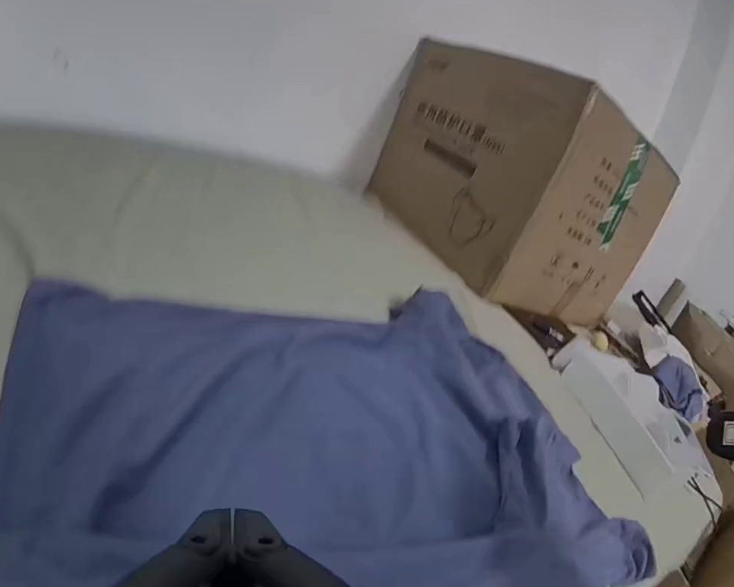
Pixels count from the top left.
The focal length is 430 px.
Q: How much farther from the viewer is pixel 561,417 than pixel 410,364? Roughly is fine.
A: about 108mm
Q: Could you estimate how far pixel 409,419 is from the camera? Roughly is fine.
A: about 442mm
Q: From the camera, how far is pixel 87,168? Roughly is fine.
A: about 642mm
